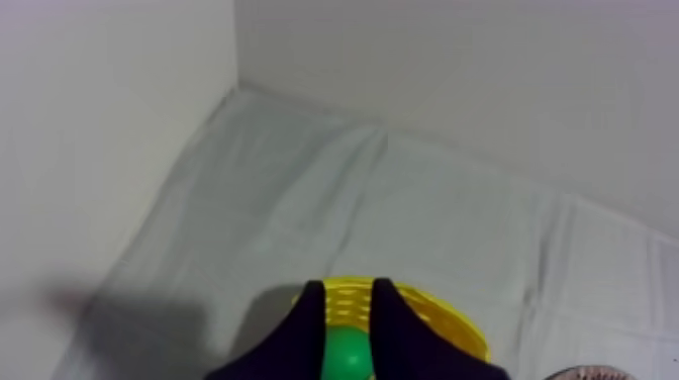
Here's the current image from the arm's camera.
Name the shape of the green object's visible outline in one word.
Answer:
round
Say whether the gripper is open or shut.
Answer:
open
distance camera the basket @ (446,316)
Answer in m. Roughly is fine.
Answer:
0.36 m
Please compute the straight-line distance between the basket @ (446,316) and the spot at (365,128). Answer in m. Roughly is fine.
Answer:
0.33 m
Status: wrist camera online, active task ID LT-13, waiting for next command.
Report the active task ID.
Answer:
LT-13
whats closer to the camera the spot at (574,203) or the spot at (94,40)
Answer:
the spot at (94,40)
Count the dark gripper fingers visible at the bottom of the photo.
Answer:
two
